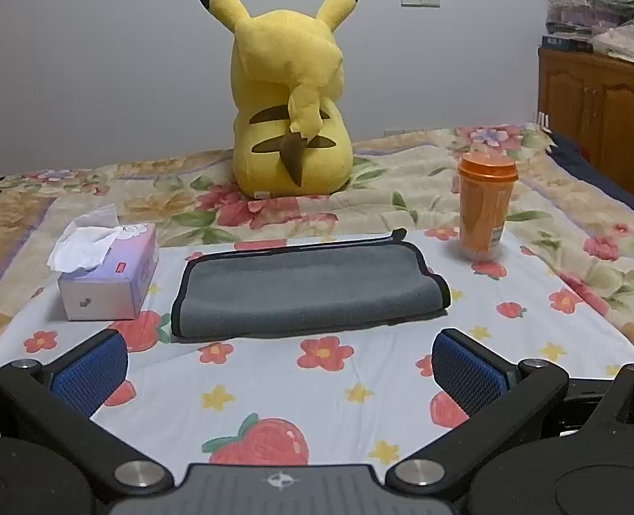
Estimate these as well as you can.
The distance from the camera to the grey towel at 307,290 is 21.7 in.
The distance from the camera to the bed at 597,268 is 24.2 in.
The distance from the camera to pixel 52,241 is 28.7 in.
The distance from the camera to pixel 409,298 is 20.1 in.
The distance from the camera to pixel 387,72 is 72.4 in.
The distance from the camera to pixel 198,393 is 16.3 in.
